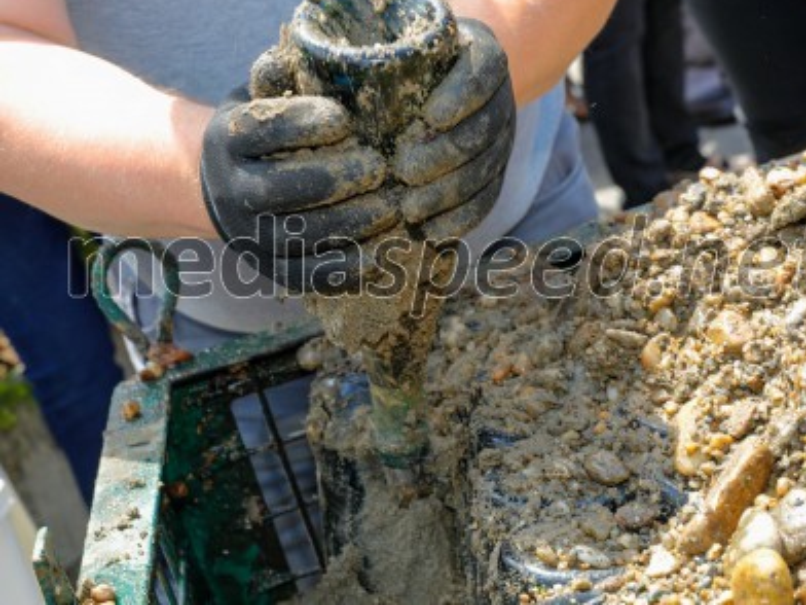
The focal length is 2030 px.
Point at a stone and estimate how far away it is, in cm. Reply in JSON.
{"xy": [728, 496], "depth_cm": 106.2}
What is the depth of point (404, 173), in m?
1.048
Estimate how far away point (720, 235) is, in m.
1.209
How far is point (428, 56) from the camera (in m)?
1.029
